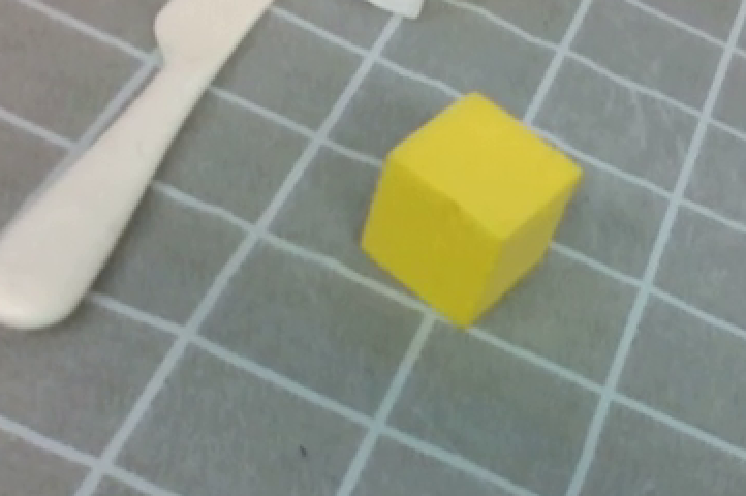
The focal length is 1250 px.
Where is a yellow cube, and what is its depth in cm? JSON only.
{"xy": [472, 197], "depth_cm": 29.1}
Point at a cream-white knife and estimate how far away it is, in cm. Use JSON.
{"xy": [40, 269], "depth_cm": 27.9}
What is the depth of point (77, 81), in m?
0.326
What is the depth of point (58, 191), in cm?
29.5
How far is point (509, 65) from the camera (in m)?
0.375
